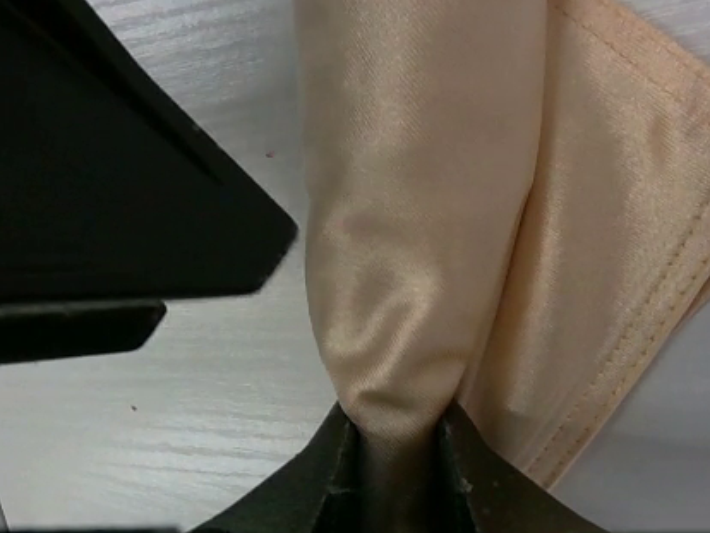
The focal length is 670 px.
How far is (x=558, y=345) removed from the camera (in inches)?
5.14

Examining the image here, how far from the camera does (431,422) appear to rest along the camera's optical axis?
120 millimetres

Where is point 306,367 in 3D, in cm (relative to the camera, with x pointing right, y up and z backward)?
(-1.2, -2.5, -16.7)

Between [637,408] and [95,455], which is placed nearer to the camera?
[637,408]

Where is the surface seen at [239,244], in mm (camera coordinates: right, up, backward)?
(-15, 3, -90)

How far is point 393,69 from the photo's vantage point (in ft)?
0.362

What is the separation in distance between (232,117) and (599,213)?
0.087 metres

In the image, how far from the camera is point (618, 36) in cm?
11.4

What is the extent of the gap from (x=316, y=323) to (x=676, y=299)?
66mm

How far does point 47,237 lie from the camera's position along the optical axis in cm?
7.6

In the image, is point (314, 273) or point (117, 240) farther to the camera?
point (314, 273)

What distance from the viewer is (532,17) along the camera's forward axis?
11.4cm

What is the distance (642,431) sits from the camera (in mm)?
125

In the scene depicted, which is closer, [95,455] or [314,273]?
[314,273]

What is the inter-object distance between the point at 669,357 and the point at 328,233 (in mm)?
67

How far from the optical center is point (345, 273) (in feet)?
0.390
